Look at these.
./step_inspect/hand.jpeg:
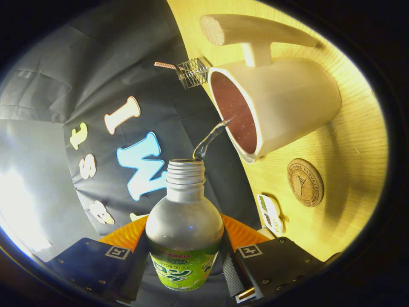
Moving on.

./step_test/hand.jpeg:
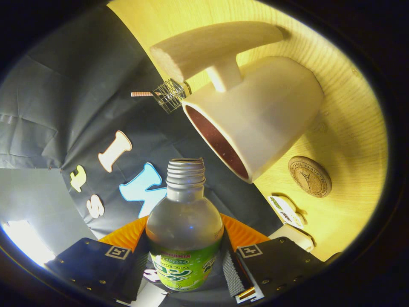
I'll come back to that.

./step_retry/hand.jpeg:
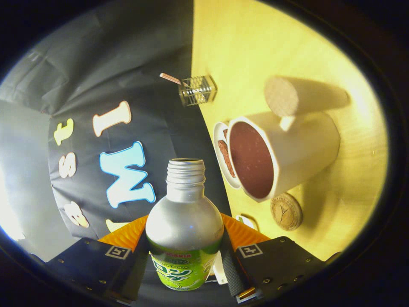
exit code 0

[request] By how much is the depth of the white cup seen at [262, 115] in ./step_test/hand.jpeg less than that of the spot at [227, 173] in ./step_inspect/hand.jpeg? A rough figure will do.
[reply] 57 cm
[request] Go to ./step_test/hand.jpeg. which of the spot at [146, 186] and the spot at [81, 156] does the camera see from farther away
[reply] the spot at [81, 156]
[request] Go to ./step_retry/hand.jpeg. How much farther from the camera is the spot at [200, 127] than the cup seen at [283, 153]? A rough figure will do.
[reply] 61 cm
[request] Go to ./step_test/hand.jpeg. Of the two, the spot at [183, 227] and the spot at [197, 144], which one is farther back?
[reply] the spot at [197, 144]
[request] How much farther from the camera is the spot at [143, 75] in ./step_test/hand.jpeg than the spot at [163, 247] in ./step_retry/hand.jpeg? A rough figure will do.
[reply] 59 cm
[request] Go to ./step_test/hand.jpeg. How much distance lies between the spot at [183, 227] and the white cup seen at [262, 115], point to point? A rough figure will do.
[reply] 9 cm
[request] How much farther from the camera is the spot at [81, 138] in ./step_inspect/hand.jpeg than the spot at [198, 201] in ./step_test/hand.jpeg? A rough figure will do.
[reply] 69 cm
